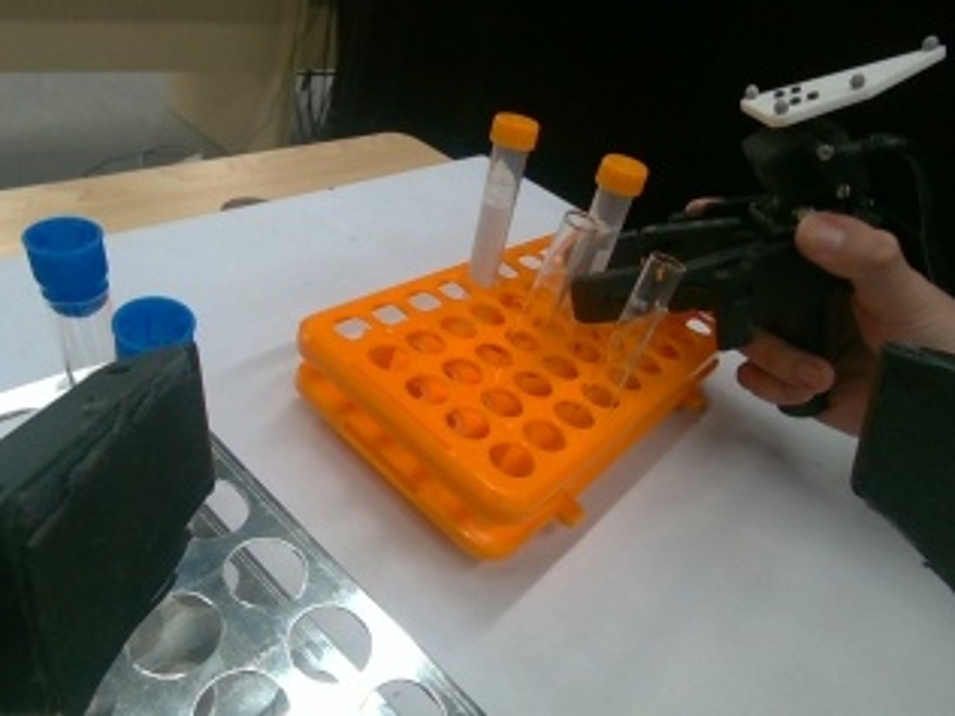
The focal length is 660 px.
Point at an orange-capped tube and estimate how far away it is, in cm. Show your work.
Position in the image: (512, 131)
Edge pixels: (490, 286), (516, 116)
Size in pixels = √((516 - 490)² + (286 - 116)²) = 172 px
Physical size ≈ 8.4 cm
Distance = focal length × physical size / size in pixels = 660 × 8.4 / 172 = 32.2 cm
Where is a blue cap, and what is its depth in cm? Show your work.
Position in the image: (152, 321)
Edge pixels: (115, 332), (191, 312)
Size in pixels = √((191 - 115)² + (332 - 312)²) = 79 px
Physical size ≈ 1.6 cm
Distance = focal length × physical size / size in pixels = 660 × 1.6 / 79 = 13.4 cm
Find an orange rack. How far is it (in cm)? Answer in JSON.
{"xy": [469, 403], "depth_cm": 26.3}
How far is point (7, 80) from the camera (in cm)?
197.1
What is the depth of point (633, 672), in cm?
24.4
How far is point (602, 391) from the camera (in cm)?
29.7
